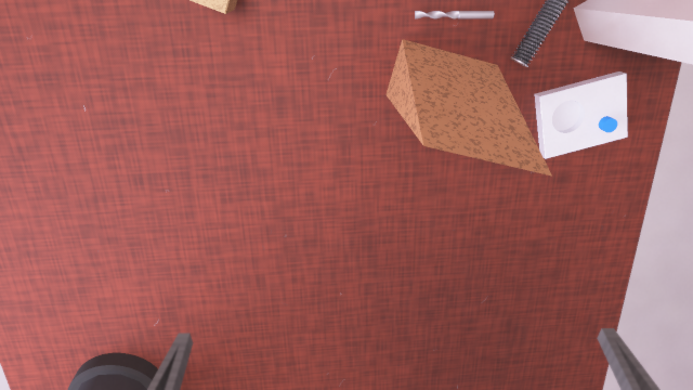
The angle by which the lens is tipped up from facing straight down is 24 deg.
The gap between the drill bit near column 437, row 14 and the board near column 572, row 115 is 7 cm.
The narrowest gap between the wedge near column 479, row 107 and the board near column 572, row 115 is 4 cm.
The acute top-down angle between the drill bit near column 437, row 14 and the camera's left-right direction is 0 deg.
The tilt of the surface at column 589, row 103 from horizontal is 1 deg.
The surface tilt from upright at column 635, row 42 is 0 deg.
